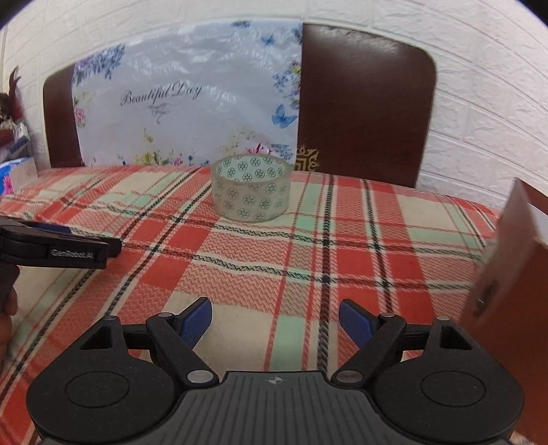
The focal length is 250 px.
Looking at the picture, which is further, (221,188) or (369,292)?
(221,188)

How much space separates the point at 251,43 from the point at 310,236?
300 mm

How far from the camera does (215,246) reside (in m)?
0.223

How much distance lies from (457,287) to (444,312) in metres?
0.040

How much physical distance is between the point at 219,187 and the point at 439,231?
0.253 metres

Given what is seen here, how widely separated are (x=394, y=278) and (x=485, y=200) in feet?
1.266

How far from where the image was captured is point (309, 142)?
1.207 feet

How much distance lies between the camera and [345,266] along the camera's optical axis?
0.210m

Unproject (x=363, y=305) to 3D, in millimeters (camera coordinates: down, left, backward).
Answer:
(47, -64, -177)

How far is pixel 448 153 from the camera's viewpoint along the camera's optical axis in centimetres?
35.2

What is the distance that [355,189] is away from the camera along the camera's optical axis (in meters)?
0.324

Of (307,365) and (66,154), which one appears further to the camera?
(66,154)

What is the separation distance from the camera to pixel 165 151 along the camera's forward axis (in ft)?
1.323

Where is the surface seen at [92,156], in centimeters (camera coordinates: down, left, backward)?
(-18.6, 40.4, -42.4)

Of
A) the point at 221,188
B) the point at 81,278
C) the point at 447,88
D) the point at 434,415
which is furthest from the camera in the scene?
the point at 447,88

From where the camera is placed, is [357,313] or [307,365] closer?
[357,313]

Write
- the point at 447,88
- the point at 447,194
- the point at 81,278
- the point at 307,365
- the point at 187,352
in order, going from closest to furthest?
the point at 187,352 → the point at 307,365 → the point at 81,278 → the point at 447,88 → the point at 447,194

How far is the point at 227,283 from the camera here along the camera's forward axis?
0.189m

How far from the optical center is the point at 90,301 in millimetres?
156

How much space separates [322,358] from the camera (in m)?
0.142

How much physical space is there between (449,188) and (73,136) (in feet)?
2.594

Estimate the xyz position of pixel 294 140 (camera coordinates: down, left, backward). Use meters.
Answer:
(-0.155, -0.025, -0.370)

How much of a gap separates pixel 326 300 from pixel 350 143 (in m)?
0.273
